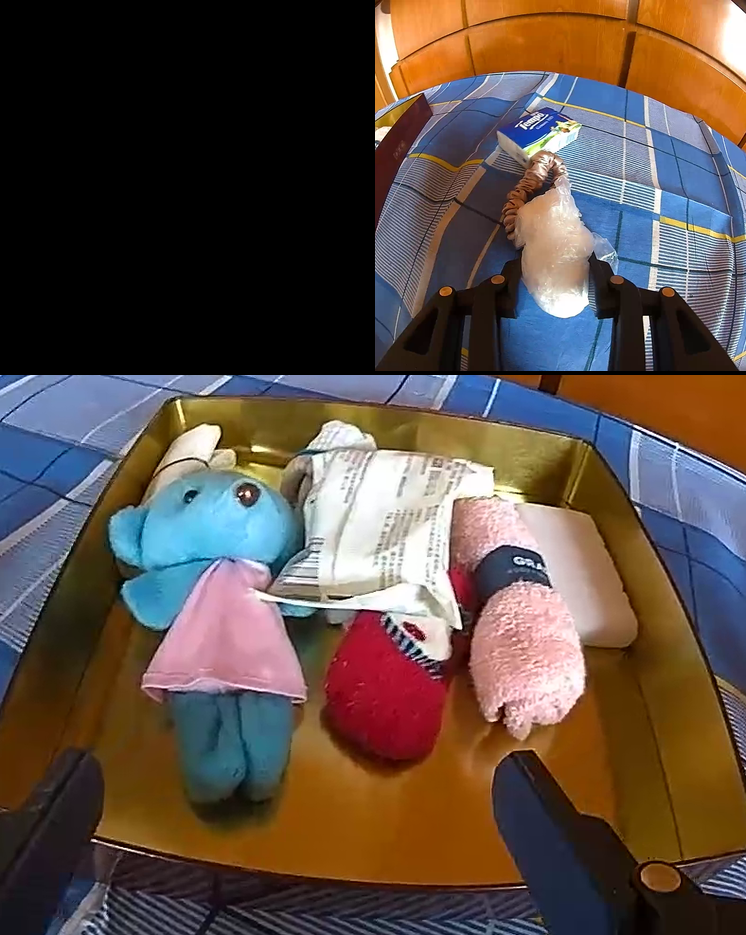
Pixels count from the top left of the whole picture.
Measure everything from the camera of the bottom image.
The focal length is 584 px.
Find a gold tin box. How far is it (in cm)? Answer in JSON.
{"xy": [661, 597], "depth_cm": 23.8}
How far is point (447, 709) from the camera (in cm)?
24.4
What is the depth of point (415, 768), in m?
0.23
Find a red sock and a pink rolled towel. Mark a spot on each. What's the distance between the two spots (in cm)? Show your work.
Red sock: at (387, 691), depth ≈ 22.3 cm
Pink rolled towel: at (524, 635), depth ≈ 22.0 cm
Gap across the image ≈ 6.0 cm
Depth gap = 22.3 − 22.0 = 0.3 cm
Distance = √(gap across the image² + depth gap²) = √(6.0² + 0.3²) = 6.0 cm
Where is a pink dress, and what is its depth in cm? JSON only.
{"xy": [221, 597], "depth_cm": 22.4}
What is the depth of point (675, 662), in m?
0.22
